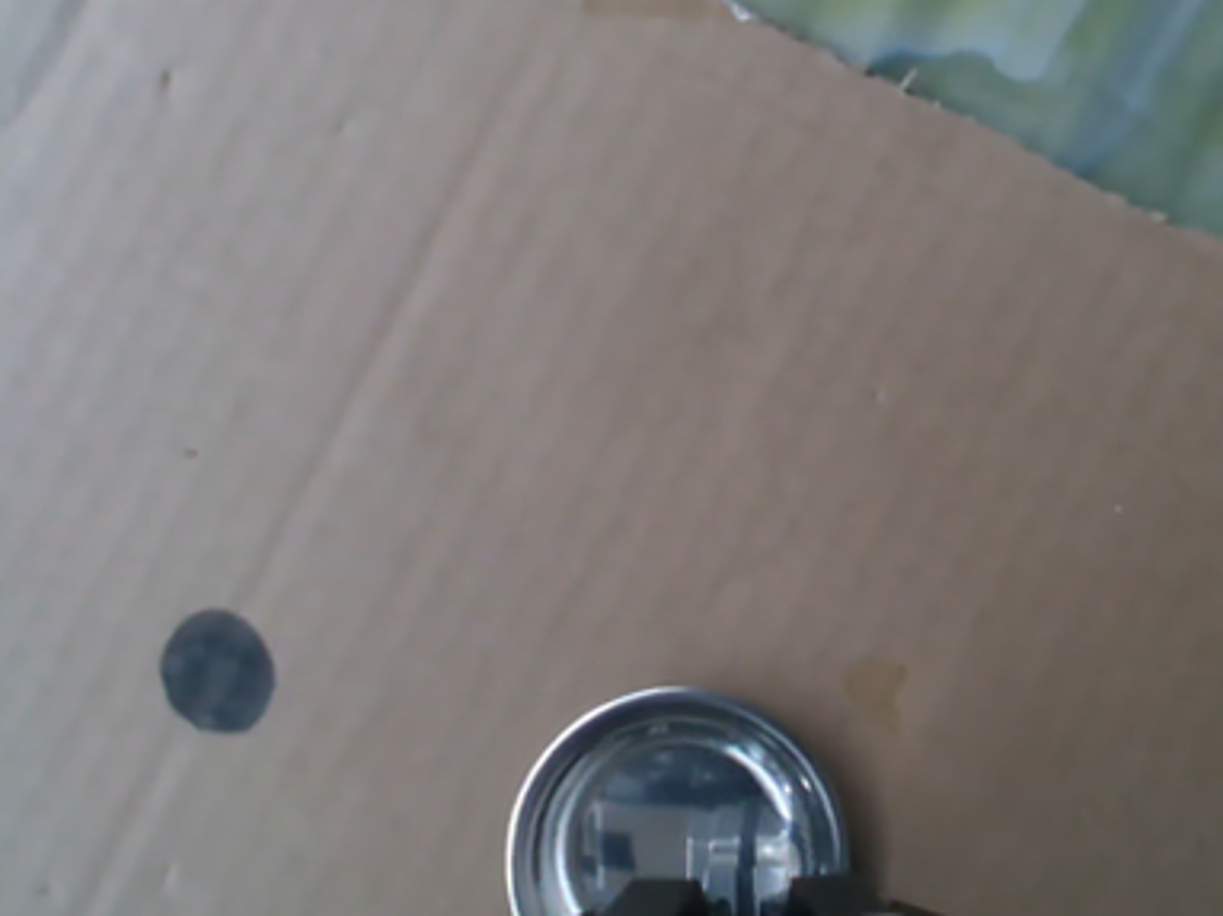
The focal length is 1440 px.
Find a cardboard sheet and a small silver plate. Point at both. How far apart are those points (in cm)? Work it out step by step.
Cardboard sheet: pixel (439, 330), depth ≈ 27.0 cm
Small silver plate: pixel (675, 793), depth ≈ 25.4 cm
Difference in the image plane ≈ 9.5 cm
Depth difference = 27.0 − 25.4 = 1.6 cm
Straight-line distance = √(difference in the image plane² + depth difference²) = √(9.5² + 1.6²) = 9.6 cm
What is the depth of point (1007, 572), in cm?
27.0
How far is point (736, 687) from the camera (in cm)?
26.9
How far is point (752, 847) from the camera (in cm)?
25.3
